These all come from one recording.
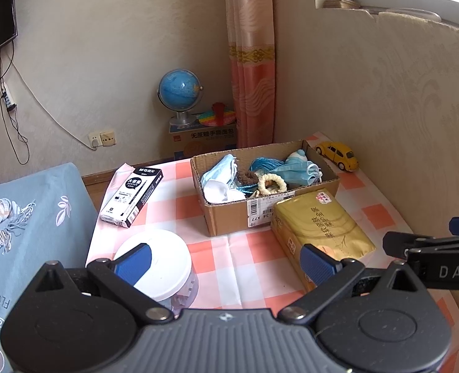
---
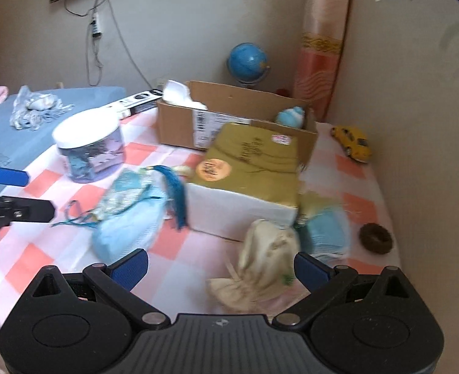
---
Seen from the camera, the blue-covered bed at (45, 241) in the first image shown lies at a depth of fifty-four centimetres.
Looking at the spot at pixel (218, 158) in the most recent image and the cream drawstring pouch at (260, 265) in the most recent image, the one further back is the spot at pixel (218, 158) in the most recent image.
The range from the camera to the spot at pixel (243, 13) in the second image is ninety-eight centimetres.
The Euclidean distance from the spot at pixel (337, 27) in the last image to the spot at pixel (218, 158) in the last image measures eighty centimetres.
